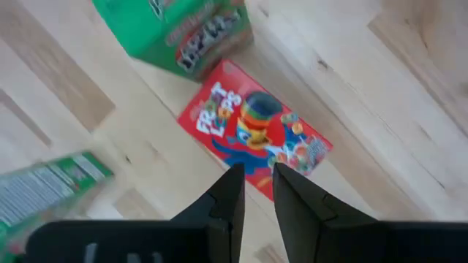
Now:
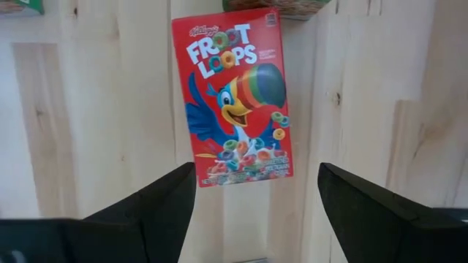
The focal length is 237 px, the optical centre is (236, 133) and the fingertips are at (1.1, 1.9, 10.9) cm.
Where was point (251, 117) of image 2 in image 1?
[270, 134]
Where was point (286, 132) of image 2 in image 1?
[301, 123]
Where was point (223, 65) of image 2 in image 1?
[224, 118]
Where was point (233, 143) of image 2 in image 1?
[273, 159]
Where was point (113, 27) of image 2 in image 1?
[153, 150]
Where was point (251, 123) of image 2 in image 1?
[274, 137]
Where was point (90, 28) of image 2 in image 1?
[141, 161]
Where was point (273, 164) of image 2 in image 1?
[312, 150]
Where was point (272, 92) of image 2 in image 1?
[268, 107]
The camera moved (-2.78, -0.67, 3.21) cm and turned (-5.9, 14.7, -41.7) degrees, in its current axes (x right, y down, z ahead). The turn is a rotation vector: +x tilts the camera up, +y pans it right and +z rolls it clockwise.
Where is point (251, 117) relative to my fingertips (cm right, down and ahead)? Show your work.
In image 1: (270, 134)
Lens distortion: small
Corrected for the turn = (270, 134) rotated by (5.9, -14.7, 41.7) degrees = (213, 113)
Disparity in x = 213 - 251 = -38 px
Pixels from centre = 213 - 236 = -23 px
Depth = (focal length × move right - pixels from centre × move ahead) / disparity = (237 × (-2.78) - (-23) × 3.21) / (-38) = (-658.86 - (-73.83)) / (-38) = -585.03 / (-38) = 15.4 cm
Right of the camera = (x - centre x) × depth / focal length = (251 - 236) × 15.4 / 237 = 1.0 cm
Down from the camera = (y - centre y) × depth / focal length = (117 - 133) × 15.4 / 237 = -1.0 cm
Offset = (right, down, depth) - fingertips = (1.0, -1.0, 15.4) - (1.1, 1.9, 10.9) = (-0.1, -2.9, 4.5) cm
If I closed now, would that point be between the fingertips? no
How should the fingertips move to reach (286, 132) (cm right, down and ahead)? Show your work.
In image 1: (301, 123)
Lens distortion: small
Corrected for the turn = (301, 123) rotated by (5.9, -14.7, 41.7) degrees = (243, 125)
Disparity in x = 243 - 286 = -43 px
Pixels from centre = 243 - 236 = 7 px
Depth = (focal length × move right - pixels from centre × move ahead) / disparity = (237 × (-2.78) - 7 × 3.21) / (-43) = (-658.86 - 22.47) / (-43) = -681.33 / (-43) = 15.8 cm
Right of the camera = (x - centre x) × depth / focal length = (286 - 236) × 15.8 / 237 = 3.3 cm
Down from the camera = (y - centre y) × depth / focal length = (132 - 133) × 15.8 / 237 = -0.1 cm
Offset = (right, down, depth) - fingertips = (3.3, -0.1, 15.8) - (1.1, 1.9, 10.9) = (2.2, -2.0, 4.9) cm
If I closed now, would that point be between the fingertips? no
